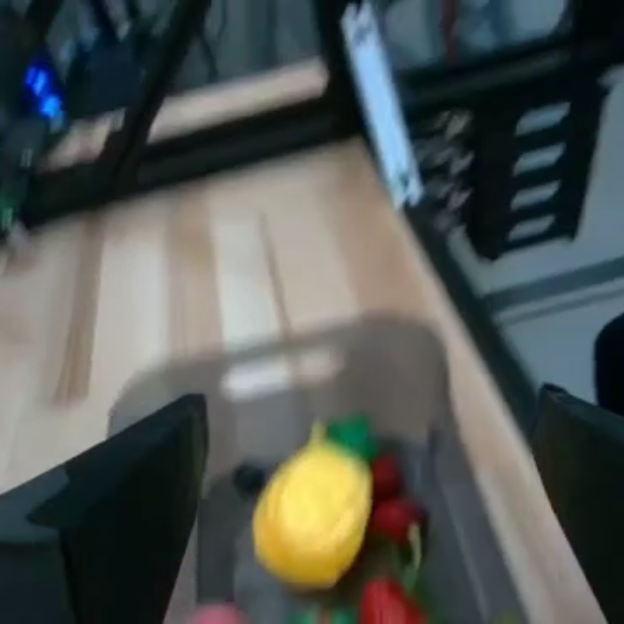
Q1. Compute the distance from the fingertips to the lemon at [312, 503].
A1. Right now, the lemon at [312, 503] is 0.127 m from the gripper tips.

